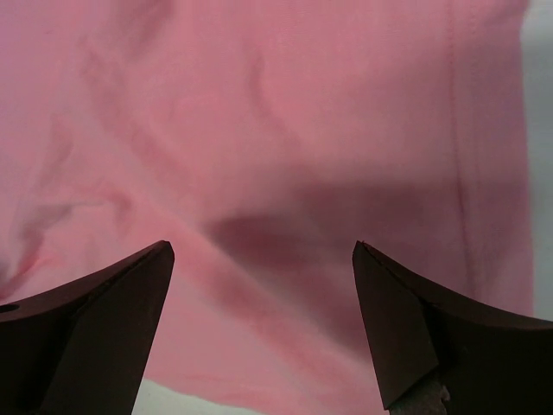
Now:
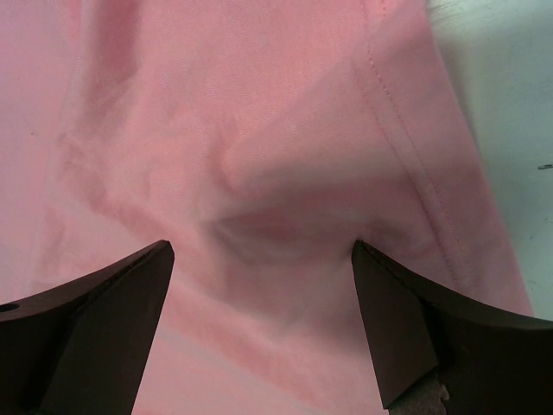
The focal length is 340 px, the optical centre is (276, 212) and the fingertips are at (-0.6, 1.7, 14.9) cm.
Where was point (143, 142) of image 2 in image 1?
[171, 60]
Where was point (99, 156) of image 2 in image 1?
[120, 71]
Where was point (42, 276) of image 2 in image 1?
[40, 196]
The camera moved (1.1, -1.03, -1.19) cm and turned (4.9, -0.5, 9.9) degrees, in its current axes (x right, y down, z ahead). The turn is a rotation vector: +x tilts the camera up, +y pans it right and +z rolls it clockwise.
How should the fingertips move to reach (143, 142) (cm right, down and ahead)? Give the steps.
Same point in image 1: (171, 60)
Lens distortion: small
Without the rotation = (171, 60) rotated by (-4.9, 0.5, -9.9) degrees = (156, 113)
Disparity in y = 113 - 142 = -29 px
Pixels from centre = 113 - 212 = -99 px
Depth = (focal length × move down - pixels from centre × move ahead) / disparity = (340 × (-1.03) - (-99) × (-1.19)) / (-29) = (-350.2 - 117.81) / (-29) = -468.01 / (-29) = 16.1 cm
Right of the camera = (x - centre x) × depth / focal length = (143 - 276) × 16.1 / 340 = -6.3 cm
Down from the camera = (y - centre y) × depth / focal length = (142 - 212) × 16.1 / 340 = -3.3 cm
From the fingertips = (right, down, depth) - fingertips = (-6.3, -3.3, 16.1) - (-0.6, 1.7, 14.9) = (-5.7, -5.0, 1.2) cm
Between the fingers? no
